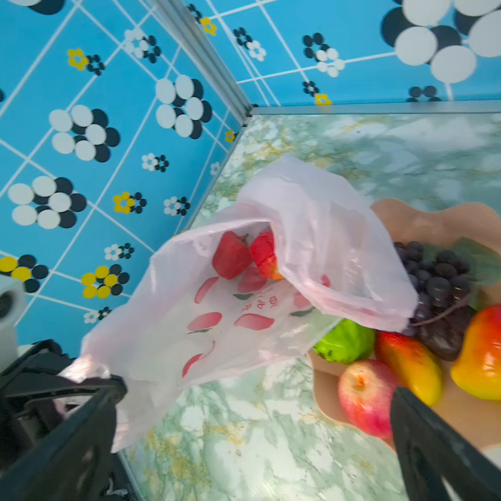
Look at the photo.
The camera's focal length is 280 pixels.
> If both were the same real size, which would look bigger in the photo: the bumpy green fruit at pixel (x=347, y=345) or the bumpy red fruit at pixel (x=263, y=254)?
The bumpy green fruit.
> Treating the picture as a map oriented with north at the top, which is further south: the bumpy green fruit at pixel (x=347, y=345) or the bumpy red fruit at pixel (x=263, y=254)?
The bumpy green fruit.
> To tow the bumpy green fruit at pixel (x=347, y=345) closer to the centre of the photo, which side of it should the rope be tied to, right or left?
Left.
> If a ripple spread out evenly in all directions from the camera, which object would it pass first, the bumpy green fruit at pixel (x=347, y=345) or the bumpy red fruit at pixel (x=263, y=254)?
The bumpy green fruit.
> From the camera's point of view, which way should the gripper move to reach the bumpy green fruit at pixel (x=347, y=345), right or left?
Right.
